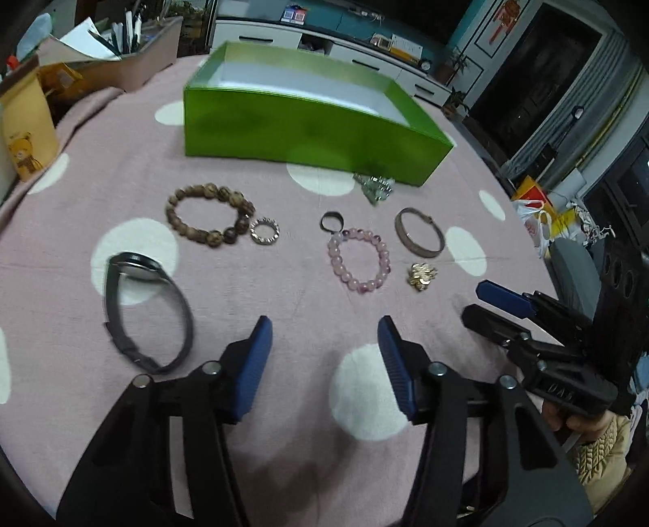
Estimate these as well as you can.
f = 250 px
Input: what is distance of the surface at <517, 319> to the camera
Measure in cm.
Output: ~24.0 cm.
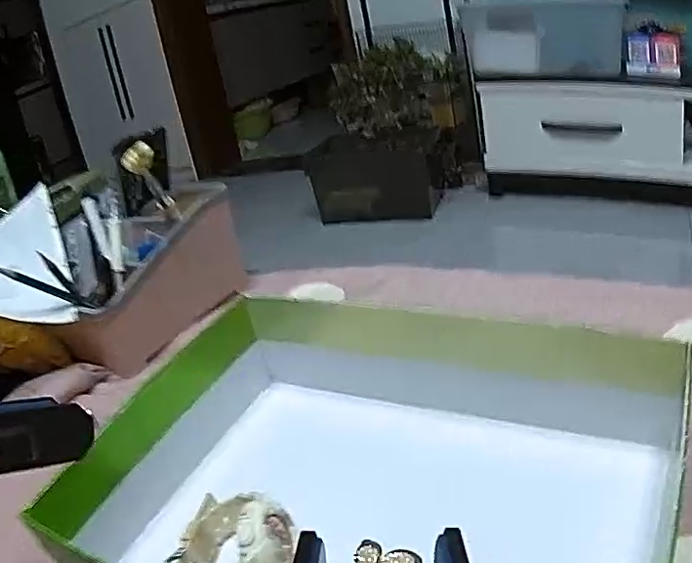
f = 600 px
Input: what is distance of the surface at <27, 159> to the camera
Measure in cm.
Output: ~367.1 cm.
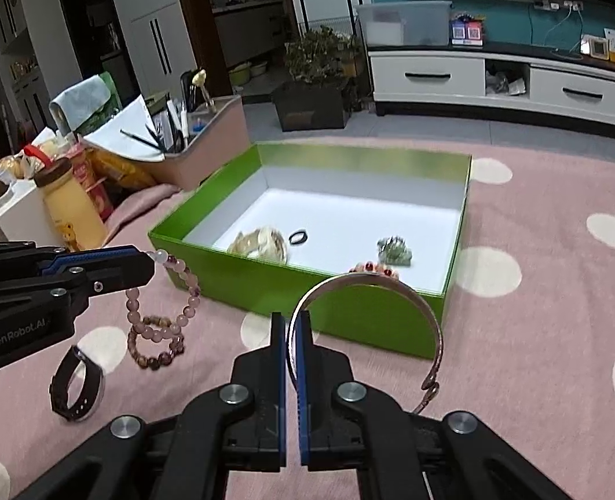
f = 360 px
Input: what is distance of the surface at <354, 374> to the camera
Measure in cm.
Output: ~25.9 cm.
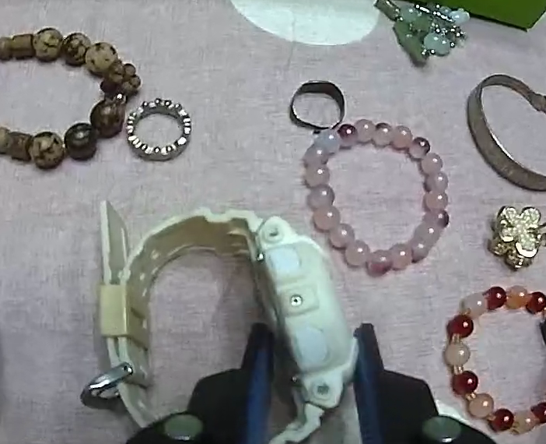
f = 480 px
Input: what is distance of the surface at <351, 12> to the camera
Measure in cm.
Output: ~20.1 cm.
